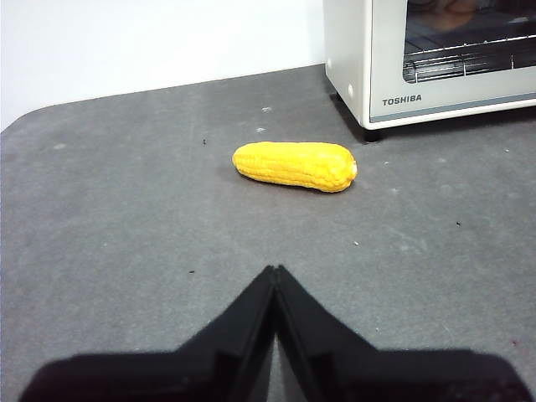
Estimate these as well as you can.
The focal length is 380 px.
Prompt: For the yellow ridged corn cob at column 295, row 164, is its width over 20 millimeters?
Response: yep

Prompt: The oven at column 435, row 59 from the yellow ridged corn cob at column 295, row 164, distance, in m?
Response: 0.175 meters

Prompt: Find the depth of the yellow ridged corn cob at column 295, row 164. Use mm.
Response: 356 millimeters

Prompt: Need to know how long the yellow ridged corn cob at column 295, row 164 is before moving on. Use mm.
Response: 132 millimeters

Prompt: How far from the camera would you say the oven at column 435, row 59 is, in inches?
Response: 14.7 inches

